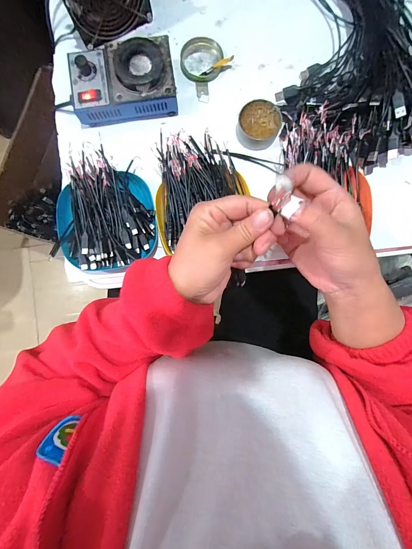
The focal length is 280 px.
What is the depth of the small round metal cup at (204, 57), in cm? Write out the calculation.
Endpoints: (201, 37), (201, 83)
Physical size ≈ 7.2 cm
Size in the image = 83 − 37 = 46 px
Depth = focal length × physical size ÷ size in the image = 280 × 7.2 ÷ 46 = 43.8 cm
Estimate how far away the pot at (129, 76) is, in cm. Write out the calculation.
Endpoints: (70, 88), (173, 74)
Physical size ≈ 15.3 cm
Size in the image = √((173 − 70)² + (88 − 74)²) = 104 px
Depth = focal length × physical size ÷ size in the image = 280 × 15.3 ÷ 104 = 41.2 cm
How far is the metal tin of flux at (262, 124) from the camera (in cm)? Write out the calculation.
Endpoints: (259, 99), (259, 150)
Physical size ≈ 7.8 cm
Size in the image = 150 − 99 = 51 px
Depth = focal length × physical size ÷ size in the image = 280 × 7.8 ÷ 51 = 42.8 cm
